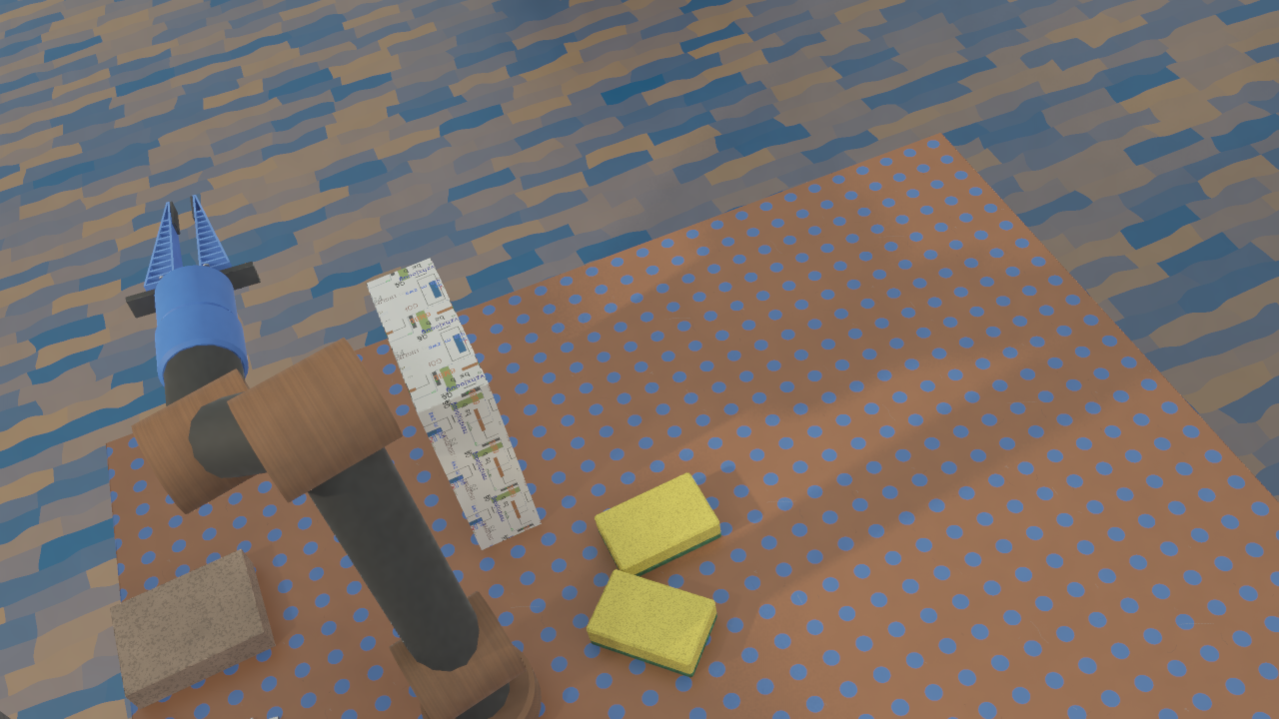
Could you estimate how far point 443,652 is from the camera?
84.3cm

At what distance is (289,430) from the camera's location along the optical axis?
2.220ft

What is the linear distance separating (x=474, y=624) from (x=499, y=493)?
0.17 meters

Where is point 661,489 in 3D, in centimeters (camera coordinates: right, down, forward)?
(2.0, 11.8, 105.0)

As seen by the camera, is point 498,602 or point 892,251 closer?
point 498,602

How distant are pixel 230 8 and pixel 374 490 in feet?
9.04

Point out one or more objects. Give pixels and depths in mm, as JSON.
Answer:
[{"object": "box", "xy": [454, 402], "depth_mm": 910}]

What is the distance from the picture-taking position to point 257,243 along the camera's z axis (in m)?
2.51

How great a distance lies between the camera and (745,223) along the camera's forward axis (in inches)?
50.62

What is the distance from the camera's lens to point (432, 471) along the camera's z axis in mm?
1128

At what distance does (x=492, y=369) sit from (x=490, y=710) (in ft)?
1.28

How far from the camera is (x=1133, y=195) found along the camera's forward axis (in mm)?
2257

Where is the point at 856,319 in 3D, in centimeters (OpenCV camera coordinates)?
(22.0, -4.1, 117.8)

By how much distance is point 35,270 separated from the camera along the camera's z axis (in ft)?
8.36

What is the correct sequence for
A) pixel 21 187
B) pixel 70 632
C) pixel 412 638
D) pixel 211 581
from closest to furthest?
pixel 412 638 < pixel 211 581 < pixel 70 632 < pixel 21 187

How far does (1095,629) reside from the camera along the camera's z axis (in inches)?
37.04

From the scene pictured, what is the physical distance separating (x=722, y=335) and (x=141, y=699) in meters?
0.63

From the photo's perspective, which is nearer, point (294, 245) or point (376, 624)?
point (376, 624)
